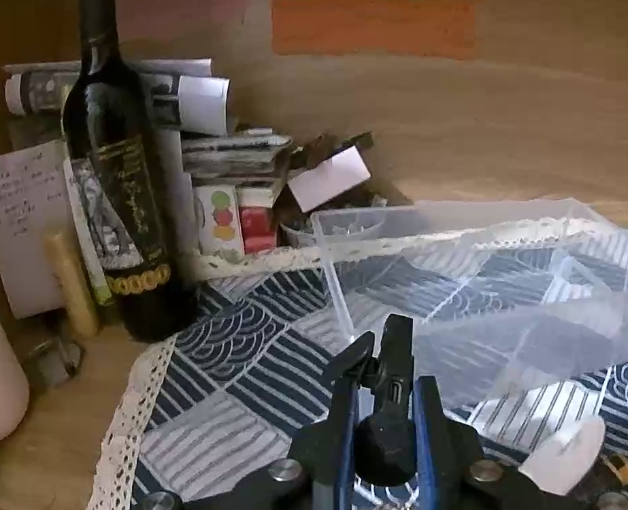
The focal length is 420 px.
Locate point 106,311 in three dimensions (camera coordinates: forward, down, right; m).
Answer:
(0.355, 0.048, -0.196)

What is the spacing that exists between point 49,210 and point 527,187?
0.51 meters

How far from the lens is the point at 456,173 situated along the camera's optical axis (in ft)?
1.48

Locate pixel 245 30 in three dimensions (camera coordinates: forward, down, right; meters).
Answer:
(0.386, -0.232, -0.079)

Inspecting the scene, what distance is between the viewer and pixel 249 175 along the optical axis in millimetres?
345

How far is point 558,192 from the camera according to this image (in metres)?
0.45

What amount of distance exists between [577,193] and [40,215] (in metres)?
0.59

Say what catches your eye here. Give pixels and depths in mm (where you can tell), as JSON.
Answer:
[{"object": "wine bottle", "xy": [122, 166], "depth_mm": 262}, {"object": "black clip-like gadget", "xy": [391, 390], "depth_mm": 118}, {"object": "clear plastic box", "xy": [497, 281]}]

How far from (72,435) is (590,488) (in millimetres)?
327

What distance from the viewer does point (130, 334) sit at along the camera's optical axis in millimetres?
331

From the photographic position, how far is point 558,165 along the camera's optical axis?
437 millimetres

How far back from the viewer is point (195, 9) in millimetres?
373

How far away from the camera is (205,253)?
37.0 cm

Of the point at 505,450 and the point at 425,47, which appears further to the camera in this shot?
the point at 425,47

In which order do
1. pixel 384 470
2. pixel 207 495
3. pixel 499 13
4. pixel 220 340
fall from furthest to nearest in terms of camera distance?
pixel 499 13
pixel 220 340
pixel 207 495
pixel 384 470

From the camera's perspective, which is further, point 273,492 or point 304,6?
point 304,6

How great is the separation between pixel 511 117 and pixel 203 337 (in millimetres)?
389

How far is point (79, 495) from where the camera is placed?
196mm
